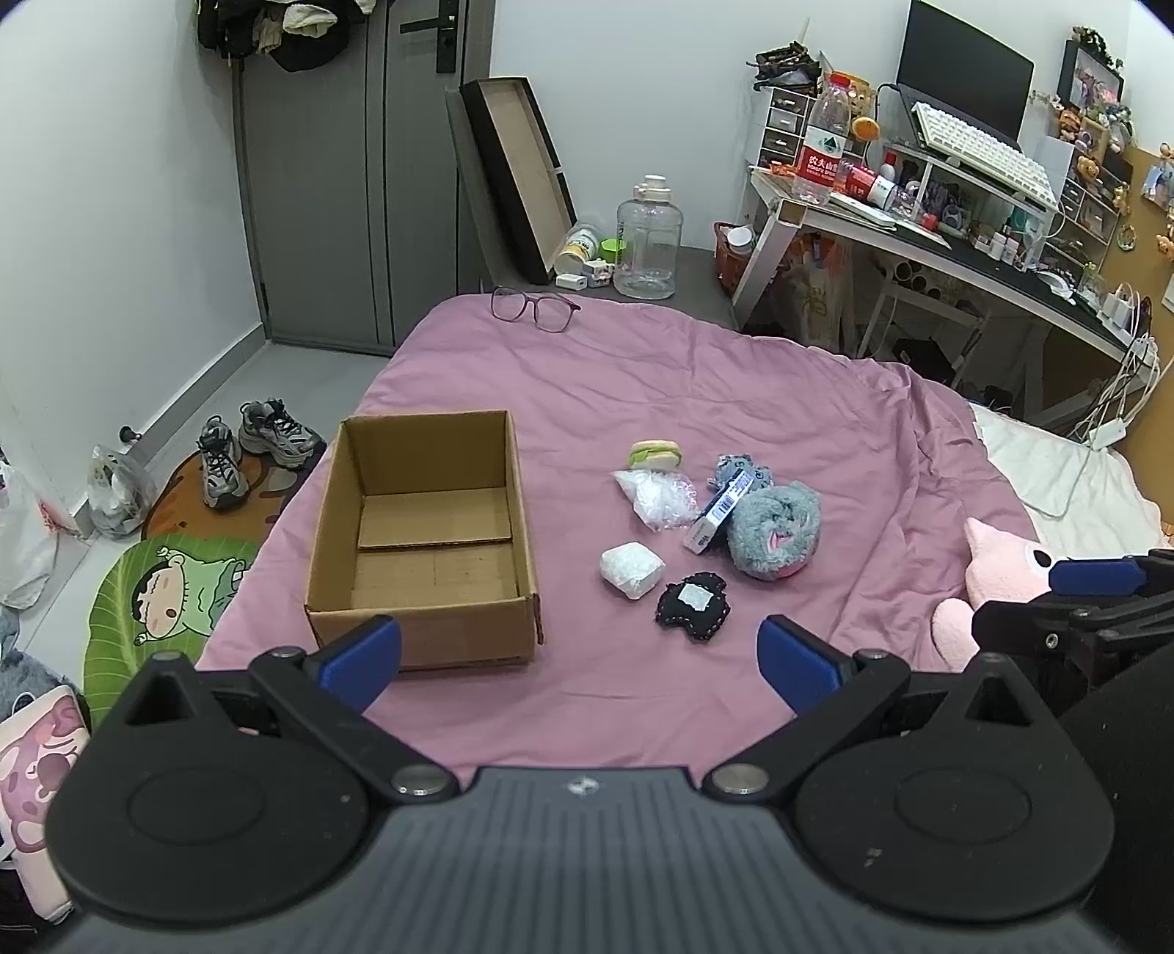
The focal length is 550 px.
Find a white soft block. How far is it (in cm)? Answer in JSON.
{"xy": [629, 568], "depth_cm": 45.2}
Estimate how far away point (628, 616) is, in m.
0.447
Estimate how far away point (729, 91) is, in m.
0.939
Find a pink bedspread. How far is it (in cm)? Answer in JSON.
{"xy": [890, 452], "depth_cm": 63.8}
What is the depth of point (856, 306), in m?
1.073
